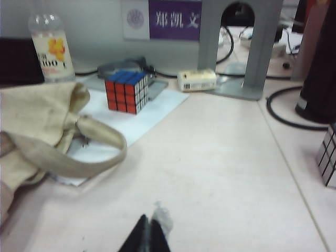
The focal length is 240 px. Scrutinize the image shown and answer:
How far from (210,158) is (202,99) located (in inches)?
7.11

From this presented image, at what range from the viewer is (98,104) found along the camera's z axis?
459 mm

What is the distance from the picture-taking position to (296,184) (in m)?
0.291

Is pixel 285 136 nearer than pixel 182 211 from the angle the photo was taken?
No

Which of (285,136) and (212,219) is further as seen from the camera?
(285,136)

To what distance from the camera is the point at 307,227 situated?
24.0cm

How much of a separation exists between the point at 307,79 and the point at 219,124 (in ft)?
0.555

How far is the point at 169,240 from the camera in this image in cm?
22.8

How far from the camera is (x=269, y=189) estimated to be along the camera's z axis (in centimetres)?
28.3

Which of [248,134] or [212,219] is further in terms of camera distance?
[248,134]

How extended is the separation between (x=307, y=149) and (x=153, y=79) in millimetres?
345

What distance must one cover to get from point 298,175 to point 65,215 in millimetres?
279

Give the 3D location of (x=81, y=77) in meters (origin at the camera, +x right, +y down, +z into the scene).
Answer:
(-0.212, -0.112, 0.569)

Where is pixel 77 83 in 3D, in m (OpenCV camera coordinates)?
(-0.139, -0.062, 0.358)

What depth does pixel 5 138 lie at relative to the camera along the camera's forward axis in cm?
29.4

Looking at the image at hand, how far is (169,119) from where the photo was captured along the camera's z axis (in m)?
0.412

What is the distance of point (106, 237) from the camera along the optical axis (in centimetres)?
23.0

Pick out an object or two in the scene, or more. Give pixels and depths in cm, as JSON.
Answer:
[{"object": "grey arch stand", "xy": [258, 52], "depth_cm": 47.7}]
